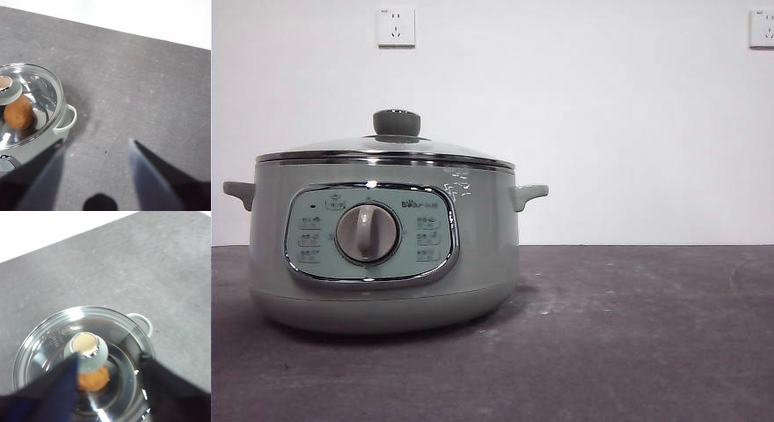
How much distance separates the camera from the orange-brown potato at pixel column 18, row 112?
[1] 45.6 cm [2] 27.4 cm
1
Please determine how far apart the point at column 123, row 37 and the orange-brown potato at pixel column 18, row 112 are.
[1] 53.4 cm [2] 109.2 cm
1
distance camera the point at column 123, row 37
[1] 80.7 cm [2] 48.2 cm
1
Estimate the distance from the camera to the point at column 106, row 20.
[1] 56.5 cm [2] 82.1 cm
2
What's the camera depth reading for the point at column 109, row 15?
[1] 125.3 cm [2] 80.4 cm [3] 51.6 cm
2
